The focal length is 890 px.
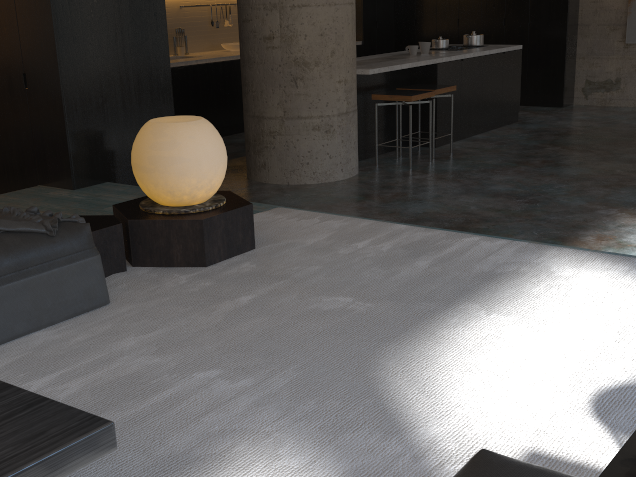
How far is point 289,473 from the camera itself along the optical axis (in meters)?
2.31

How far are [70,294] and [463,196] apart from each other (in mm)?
4550

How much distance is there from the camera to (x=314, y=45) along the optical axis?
783 centimetres

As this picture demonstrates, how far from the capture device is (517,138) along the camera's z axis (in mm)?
10195

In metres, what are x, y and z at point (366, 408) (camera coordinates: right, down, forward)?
(0.15, 0.52, 2.67)

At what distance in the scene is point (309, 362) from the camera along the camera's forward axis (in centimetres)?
303

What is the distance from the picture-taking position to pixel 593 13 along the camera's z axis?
12.4 meters

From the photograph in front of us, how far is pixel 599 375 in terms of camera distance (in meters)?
2.85

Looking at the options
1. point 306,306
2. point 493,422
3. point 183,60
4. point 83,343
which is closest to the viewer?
point 493,422

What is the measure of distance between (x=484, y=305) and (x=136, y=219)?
65.4 inches

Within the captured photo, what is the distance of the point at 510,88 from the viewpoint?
36.3 feet

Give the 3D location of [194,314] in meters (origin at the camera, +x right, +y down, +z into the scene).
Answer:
(-0.49, 0.30, 3.53)

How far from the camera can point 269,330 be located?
332 centimetres

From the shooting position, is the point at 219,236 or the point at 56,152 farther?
the point at 56,152

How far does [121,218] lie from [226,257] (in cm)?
54

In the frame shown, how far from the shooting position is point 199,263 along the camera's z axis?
13.6ft

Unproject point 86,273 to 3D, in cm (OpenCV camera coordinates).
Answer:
(-93, 14, 356)

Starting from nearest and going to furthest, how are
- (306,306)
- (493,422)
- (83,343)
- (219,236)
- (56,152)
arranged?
(493,422) < (83,343) < (306,306) < (219,236) < (56,152)

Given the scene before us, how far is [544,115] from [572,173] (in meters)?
3.91

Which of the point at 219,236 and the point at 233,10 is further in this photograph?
the point at 233,10

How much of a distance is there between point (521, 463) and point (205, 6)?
11.0 m

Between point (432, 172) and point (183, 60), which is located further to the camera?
point (183, 60)

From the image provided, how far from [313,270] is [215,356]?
1.02 metres
